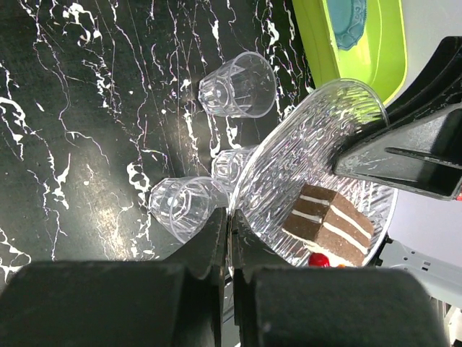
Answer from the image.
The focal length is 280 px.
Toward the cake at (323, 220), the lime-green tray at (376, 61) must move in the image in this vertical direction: down.
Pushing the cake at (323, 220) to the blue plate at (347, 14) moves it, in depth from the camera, farther
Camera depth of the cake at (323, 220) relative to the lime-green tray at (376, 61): closer.
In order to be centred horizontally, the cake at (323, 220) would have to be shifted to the left.
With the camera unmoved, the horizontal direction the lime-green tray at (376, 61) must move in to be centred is left.
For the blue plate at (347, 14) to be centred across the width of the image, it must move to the left.
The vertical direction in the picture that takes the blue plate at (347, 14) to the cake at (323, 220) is down.
